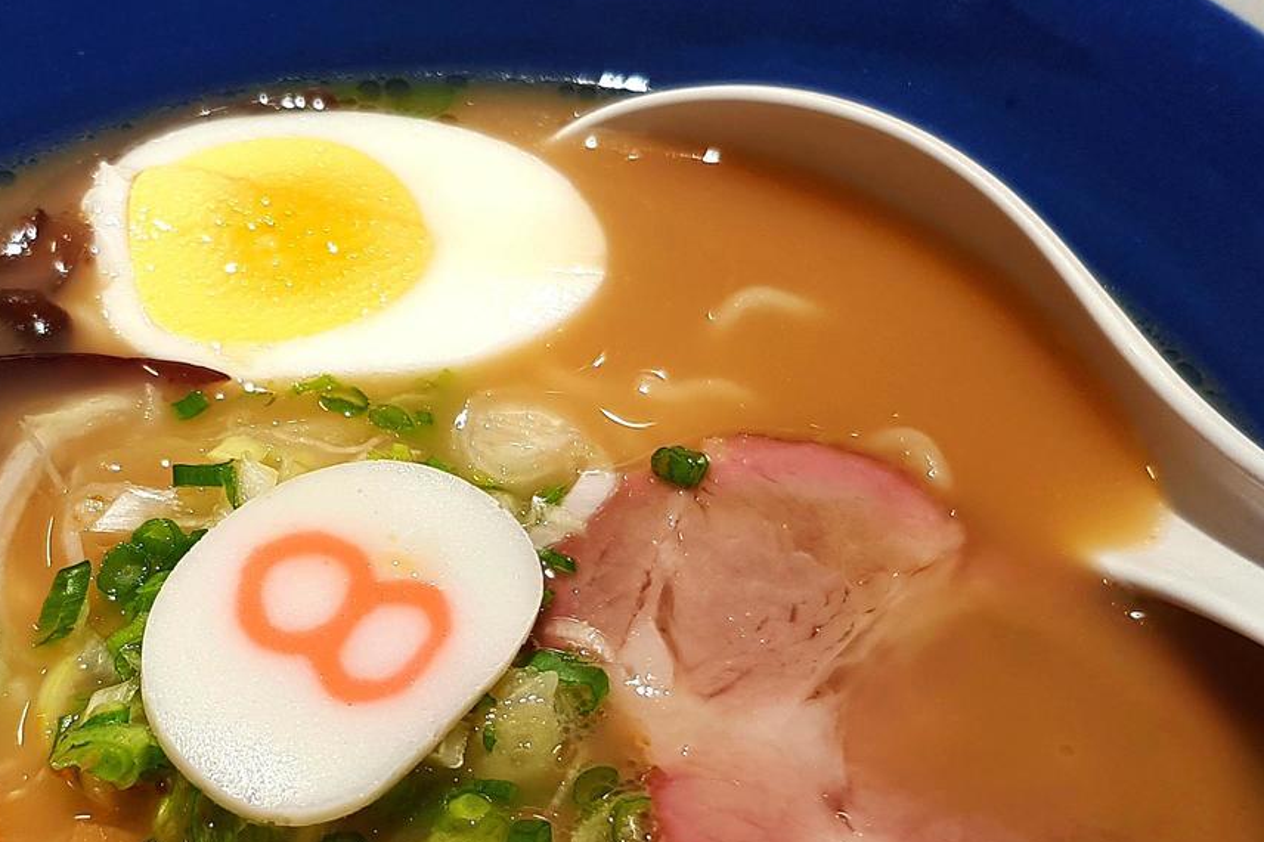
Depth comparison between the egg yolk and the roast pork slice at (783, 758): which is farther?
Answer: The egg yolk
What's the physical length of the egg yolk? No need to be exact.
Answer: 31 millimetres
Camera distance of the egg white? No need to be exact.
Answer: 211 millimetres
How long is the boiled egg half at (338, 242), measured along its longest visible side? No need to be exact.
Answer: 54 millimetres
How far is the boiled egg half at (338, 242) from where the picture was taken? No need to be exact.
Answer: 207 millimetres
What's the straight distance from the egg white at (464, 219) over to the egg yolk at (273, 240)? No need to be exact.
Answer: 21 millimetres
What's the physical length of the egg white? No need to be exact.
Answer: 54 millimetres
